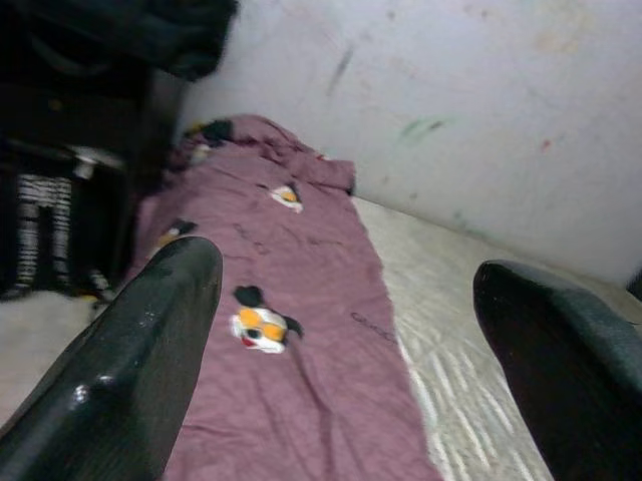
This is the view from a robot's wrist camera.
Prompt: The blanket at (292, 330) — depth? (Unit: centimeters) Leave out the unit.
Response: 64.4

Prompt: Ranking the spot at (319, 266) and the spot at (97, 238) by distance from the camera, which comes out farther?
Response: spot at (97, 238)

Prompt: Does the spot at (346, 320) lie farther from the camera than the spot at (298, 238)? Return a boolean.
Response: False

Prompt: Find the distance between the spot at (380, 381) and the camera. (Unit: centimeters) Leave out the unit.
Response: 61.8

